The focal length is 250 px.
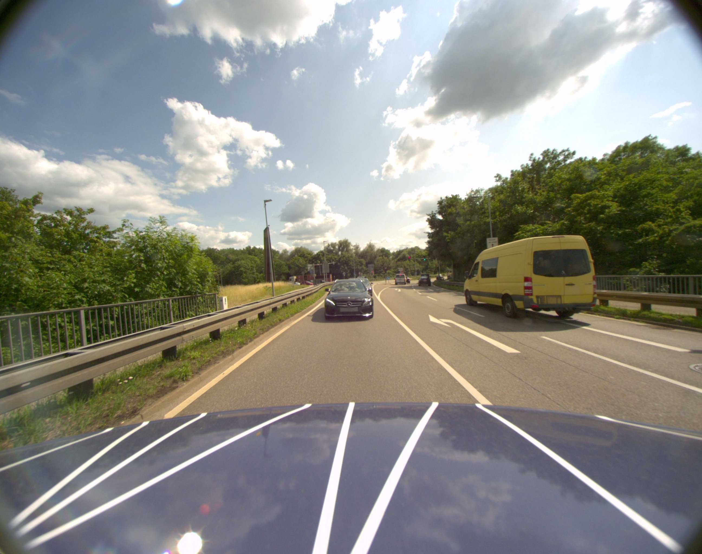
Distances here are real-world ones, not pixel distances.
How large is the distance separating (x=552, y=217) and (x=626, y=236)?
7008mm

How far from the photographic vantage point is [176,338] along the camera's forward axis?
3.90 meters

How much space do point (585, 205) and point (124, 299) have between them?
2278cm

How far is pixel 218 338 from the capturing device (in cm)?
584

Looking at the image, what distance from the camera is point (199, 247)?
8.89 meters

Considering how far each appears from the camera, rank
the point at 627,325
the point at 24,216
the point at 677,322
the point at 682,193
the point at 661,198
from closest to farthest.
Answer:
the point at 677,322, the point at 627,325, the point at 24,216, the point at 682,193, the point at 661,198

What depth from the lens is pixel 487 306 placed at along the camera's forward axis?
393 inches

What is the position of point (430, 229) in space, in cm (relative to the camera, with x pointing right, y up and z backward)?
(1299, 838, -4094)

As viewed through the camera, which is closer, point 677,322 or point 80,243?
point 677,322

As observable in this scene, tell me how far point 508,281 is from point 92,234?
50.9ft

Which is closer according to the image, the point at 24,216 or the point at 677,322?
the point at 677,322

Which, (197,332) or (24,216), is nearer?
(197,332)

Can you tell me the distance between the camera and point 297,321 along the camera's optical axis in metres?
9.40

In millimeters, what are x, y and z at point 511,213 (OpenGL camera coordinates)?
(13759, 5727, -21307)

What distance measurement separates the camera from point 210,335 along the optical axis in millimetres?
4845

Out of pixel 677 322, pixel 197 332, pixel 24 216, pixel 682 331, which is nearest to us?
pixel 197 332

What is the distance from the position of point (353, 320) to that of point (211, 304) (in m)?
6.39

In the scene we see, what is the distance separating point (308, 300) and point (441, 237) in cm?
2480

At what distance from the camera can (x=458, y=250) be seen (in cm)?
2663

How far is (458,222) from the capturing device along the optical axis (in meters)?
28.9

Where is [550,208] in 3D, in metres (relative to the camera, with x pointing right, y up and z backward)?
(16.06, 5.72, -19.94)

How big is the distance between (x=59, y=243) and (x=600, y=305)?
17602mm

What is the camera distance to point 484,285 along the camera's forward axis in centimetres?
1023
